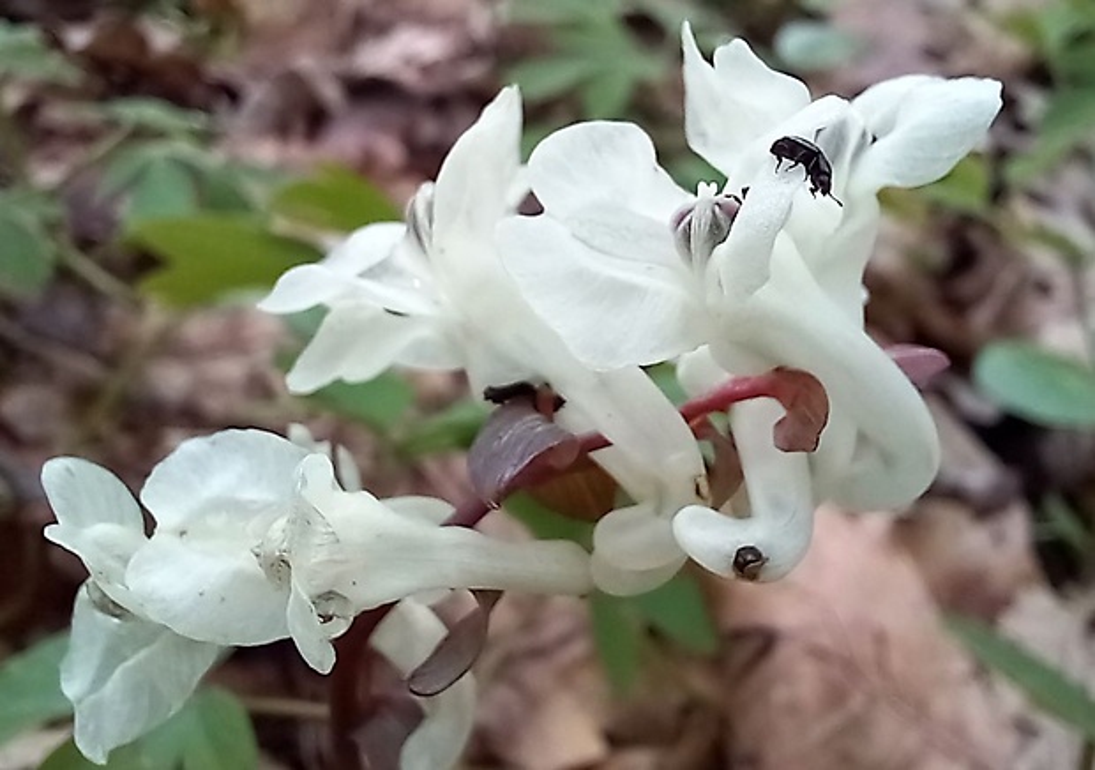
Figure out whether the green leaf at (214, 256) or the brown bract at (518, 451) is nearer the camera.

brown bract

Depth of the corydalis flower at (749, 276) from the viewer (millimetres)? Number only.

92

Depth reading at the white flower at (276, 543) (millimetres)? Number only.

94

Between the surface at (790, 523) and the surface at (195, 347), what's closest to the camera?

surface at (790, 523)

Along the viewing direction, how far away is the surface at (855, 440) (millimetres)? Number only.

101

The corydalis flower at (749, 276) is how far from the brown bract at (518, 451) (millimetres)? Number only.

14

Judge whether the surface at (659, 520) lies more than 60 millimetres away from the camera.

yep

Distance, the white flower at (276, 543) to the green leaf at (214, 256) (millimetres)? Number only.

61

